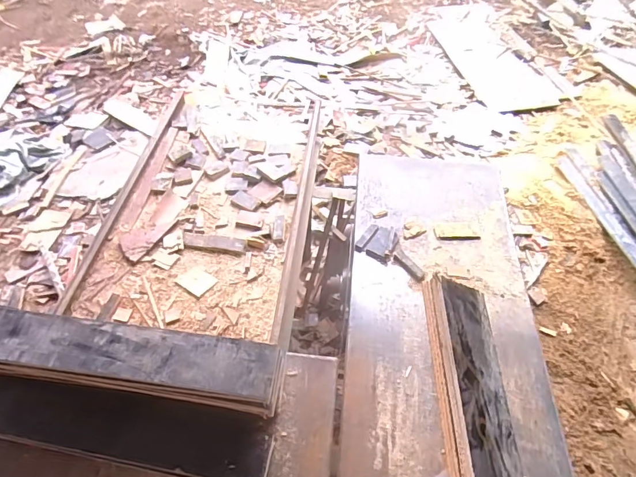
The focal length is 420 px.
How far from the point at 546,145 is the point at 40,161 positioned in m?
2.60

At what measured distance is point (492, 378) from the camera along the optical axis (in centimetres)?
42.3

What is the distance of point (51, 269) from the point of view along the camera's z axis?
5.415 feet

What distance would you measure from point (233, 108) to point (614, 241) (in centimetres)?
208.0

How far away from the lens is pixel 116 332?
0.66 m

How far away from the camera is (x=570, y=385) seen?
5.003 feet

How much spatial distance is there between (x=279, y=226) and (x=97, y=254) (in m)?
0.45

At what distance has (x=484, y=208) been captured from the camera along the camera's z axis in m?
1.06

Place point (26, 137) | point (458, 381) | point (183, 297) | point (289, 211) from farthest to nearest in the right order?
point (26, 137) > point (289, 211) > point (183, 297) > point (458, 381)

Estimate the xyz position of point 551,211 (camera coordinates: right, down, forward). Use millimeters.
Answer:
(1062, -125, 1925)

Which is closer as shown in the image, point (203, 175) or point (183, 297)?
point (183, 297)

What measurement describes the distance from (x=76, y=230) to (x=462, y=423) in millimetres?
1892

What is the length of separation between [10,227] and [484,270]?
1.92 m

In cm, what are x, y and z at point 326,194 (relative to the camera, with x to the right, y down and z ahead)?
(2.3, -12.9, 123.5)

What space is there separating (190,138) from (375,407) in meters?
0.96

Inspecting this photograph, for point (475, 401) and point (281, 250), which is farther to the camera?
point (281, 250)

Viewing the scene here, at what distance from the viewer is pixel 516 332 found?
85.6cm

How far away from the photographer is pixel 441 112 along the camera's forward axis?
8.047 ft

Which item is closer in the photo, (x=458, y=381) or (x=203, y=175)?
(x=458, y=381)

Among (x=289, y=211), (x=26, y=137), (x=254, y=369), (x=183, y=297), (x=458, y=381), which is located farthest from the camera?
(x=26, y=137)

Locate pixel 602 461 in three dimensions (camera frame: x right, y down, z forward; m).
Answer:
(0.923, 0.721, 1.374)

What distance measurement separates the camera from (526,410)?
29.65 inches

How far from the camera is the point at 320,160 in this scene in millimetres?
1944
